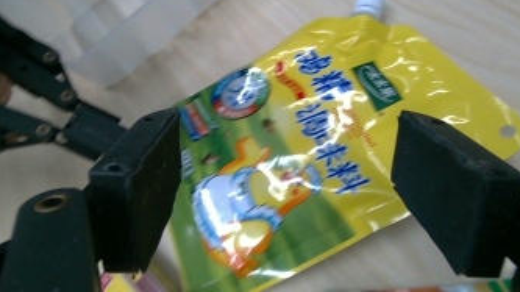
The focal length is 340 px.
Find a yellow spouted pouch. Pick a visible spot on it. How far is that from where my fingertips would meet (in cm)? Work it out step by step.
Where the fingertips would meet: at (280, 130), depth ≈ 11.2 cm
Yellow spouted pouch: at (288, 194), depth ≈ 19.1 cm
Ahead = object depth - fingertip depth = 19.1 - 11.2 = 7.9 cm
Right of the fingertips ≈ 1.1 cm
Down from the fingertips ≈ 4.2 cm
Straight-line distance = sqrt(ahead^2 + right^2 + down^2) = sqrt(7.9^2 + 1.1^2 + 4.2^2) = 9.0 cm
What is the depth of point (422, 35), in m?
0.233
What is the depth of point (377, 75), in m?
0.215
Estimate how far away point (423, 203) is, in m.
0.088
